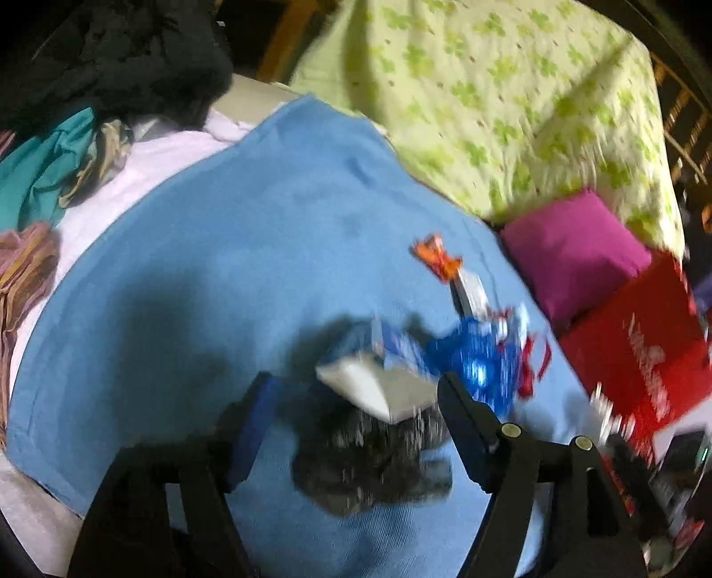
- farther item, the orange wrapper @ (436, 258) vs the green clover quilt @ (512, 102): the green clover quilt
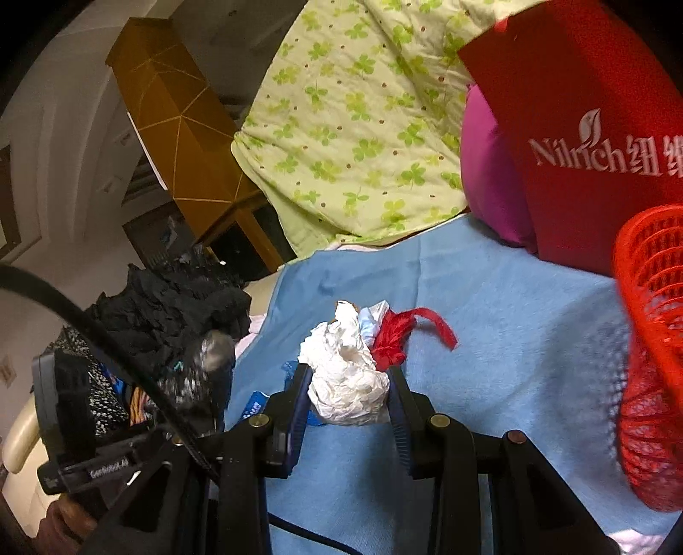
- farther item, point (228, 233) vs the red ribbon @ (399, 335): point (228, 233)
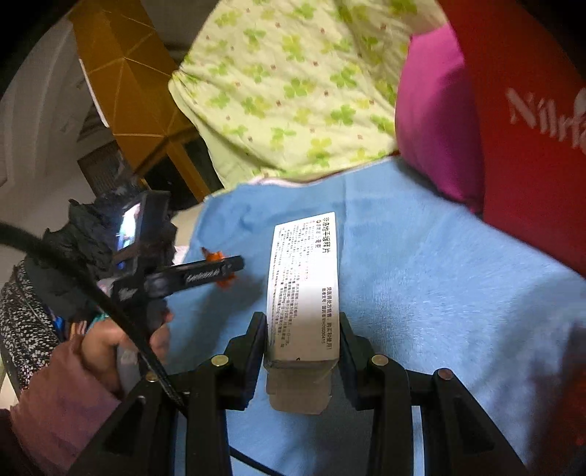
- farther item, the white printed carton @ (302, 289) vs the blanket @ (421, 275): the blanket
